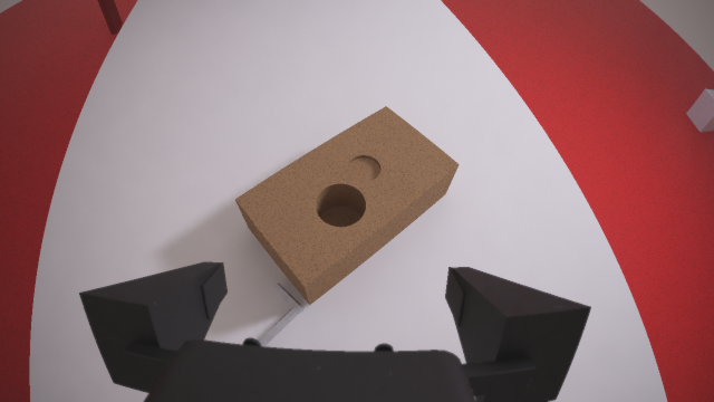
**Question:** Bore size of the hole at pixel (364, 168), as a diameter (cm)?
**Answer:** 3.0

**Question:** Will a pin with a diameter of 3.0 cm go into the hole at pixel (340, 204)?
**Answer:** yes

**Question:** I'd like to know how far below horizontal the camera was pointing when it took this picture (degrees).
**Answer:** 58

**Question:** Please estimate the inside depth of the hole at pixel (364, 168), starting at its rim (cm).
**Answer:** 0.4

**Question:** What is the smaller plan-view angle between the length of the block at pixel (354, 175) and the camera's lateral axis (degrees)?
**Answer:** 41

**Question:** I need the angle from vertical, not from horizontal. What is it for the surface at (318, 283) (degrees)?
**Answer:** 1

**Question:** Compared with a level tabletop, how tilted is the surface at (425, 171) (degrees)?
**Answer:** 0

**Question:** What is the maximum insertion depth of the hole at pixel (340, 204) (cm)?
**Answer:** 3.7

